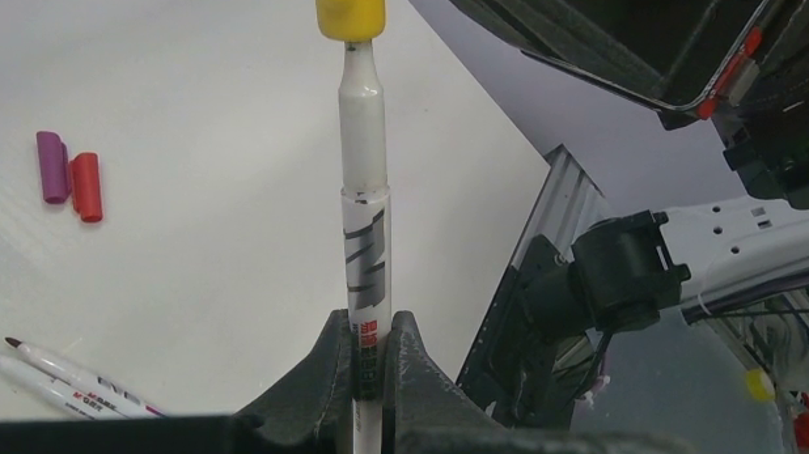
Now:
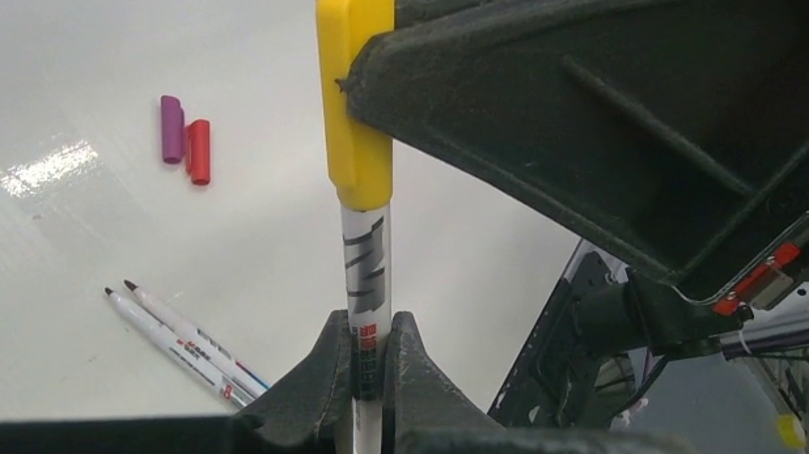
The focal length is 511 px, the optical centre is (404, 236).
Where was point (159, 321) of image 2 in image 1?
[50, 376]
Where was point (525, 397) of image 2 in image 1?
[479, 393]
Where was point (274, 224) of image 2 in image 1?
[181, 253]
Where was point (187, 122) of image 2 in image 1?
[70, 157]
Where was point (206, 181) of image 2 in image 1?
[98, 217]
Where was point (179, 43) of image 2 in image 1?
[56, 74]
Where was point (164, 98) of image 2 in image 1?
[40, 134]
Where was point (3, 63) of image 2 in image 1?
out of view
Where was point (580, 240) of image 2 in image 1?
[525, 225]
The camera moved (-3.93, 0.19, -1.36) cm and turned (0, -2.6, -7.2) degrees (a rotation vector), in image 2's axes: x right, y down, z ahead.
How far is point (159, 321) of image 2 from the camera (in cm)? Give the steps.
Match in image 1: (50, 376)
Lens distortion: small
Corrected for the turn = (50, 376) rotated by (0, 2.6, 7.2) degrees = (69, 329)
Parallax in x = 69 - 159 = -90 px
Pixels from centre = 69 - 404 = -335 px
Depth = (focal length · move right - pixels from centre · move ahead) / parallax = (511 · (-3.93) - (-335) · (-1.36)) / (-90) = (-2008.23 - 455.6) / (-90) = -2463.83 / (-90) = 27.4 cm
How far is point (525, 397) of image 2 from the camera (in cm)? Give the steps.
Match in image 1: (479, 393)
Lens distortion: small
Corrected for the turn = (479, 393) rotated by (0, 2.6, 7.2) degrees = (482, 404)
Parallax in x = 482 - 525 = -43 px
Pixels from centre = 482 - 404 = 78 px
Depth = (focal length · move right - pixels from centre · move ahead) / parallax = (511 · (-3.93) - 78 · (-1.36)) / (-43) = (-2008.23 - (-106.08)) / (-43) = -1902.15 / (-43) = 44.2 cm
